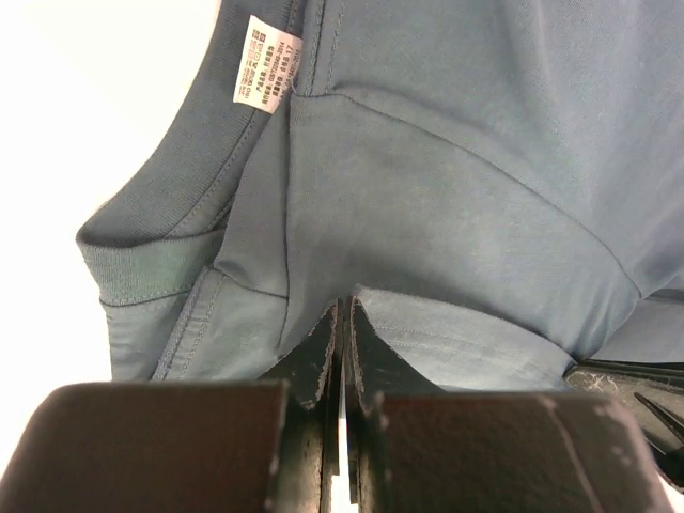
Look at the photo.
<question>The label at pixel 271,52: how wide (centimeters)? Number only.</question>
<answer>1.8</answer>
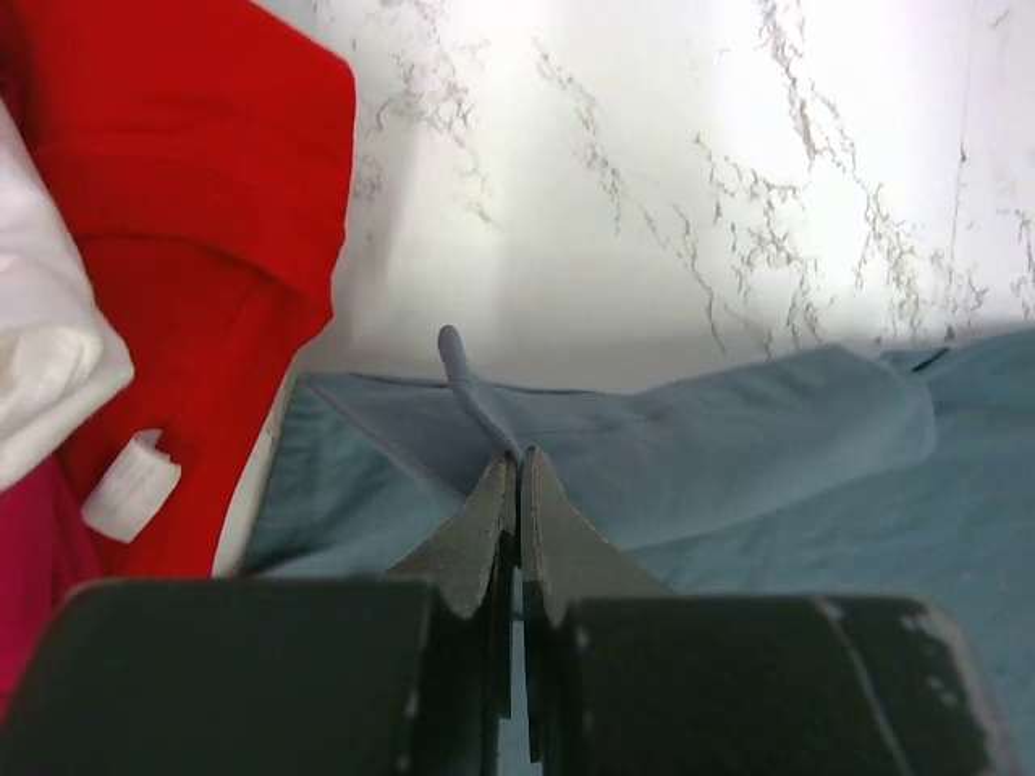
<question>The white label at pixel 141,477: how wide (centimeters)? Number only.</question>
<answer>1.6</answer>
